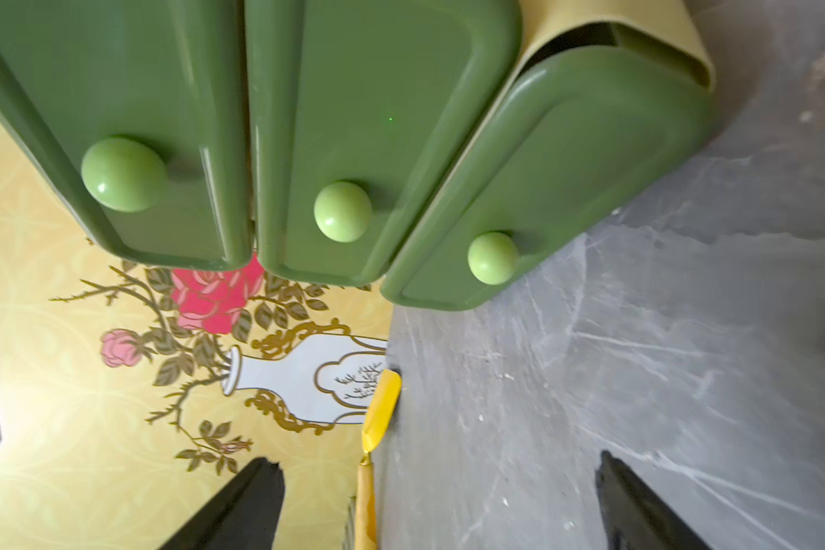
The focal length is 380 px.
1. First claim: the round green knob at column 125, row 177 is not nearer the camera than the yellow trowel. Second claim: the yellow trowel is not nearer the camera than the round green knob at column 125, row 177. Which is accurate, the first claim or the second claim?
the second claim
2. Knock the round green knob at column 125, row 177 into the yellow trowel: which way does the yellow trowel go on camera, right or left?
right
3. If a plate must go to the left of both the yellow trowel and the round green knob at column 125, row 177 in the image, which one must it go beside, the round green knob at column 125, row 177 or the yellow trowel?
the round green knob
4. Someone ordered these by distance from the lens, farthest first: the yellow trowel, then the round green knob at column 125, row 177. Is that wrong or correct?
correct
